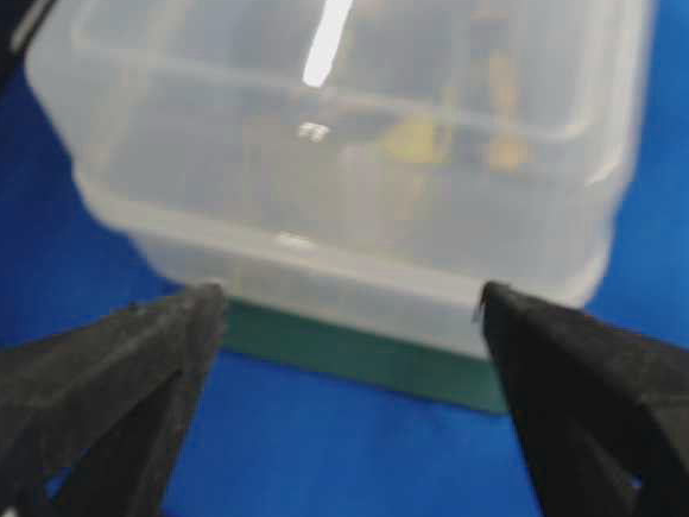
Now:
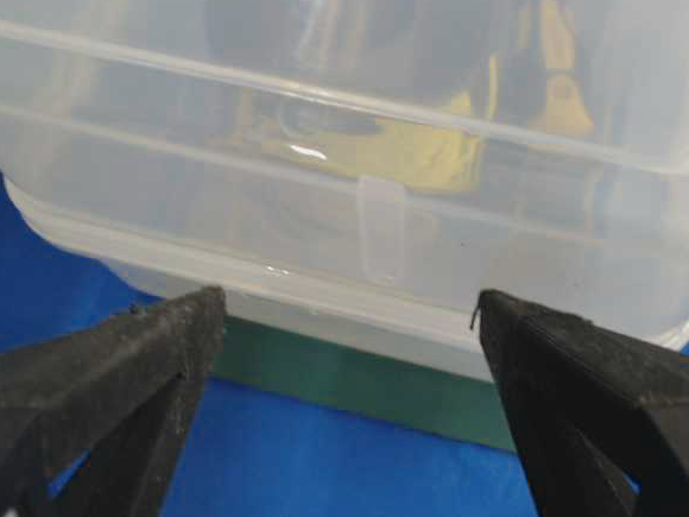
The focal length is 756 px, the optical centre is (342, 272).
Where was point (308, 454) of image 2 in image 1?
[304, 412]
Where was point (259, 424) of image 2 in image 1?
[263, 387]
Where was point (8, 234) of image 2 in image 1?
[52, 231]
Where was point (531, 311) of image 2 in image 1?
on the gripper
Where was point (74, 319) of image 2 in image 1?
[107, 300]
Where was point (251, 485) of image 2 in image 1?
[256, 436]
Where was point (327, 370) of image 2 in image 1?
[321, 343]
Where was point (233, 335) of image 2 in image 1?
[242, 315]
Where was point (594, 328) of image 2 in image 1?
on the gripper
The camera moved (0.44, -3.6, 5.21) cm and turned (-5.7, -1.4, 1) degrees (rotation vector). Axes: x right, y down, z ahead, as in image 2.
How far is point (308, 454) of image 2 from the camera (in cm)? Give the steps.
Match in image 1: (304, 412)
Lens distortion: small
With the camera's turn undone = (304, 412) rotated by (5.7, 1.4, -1) degrees = (325, 336)
Shift in y = 336 - 454 = -118 px
Pixels from centre = 336 - 272 = 64 px
Depth = (focal length * move down - pixels from centre * move ahead) / shift = (756 * (-3.6) - 64 * 5.21) / (-118) = (-2721.6 - 333.44) / (-118) = -3055.04 / (-118) = 25.9 cm
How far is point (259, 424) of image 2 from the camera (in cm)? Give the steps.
Match in image 1: (263, 387)
Lens distortion: small
With the camera's turn undone = (263, 387) rotated by (5.7, 1.4, -1) degrees = (284, 312)
Shift in y = 312 - 424 = -112 px
Pixels from centre = 312 - 272 = 40 px
Depth = (focal length * move down - pixels from centre * move ahead) / shift = (756 * (-3.6) - 40 * 5.21) / (-112) = (-2721.6 - 208.4) / (-112) = -2930 / (-112) = 26.2 cm
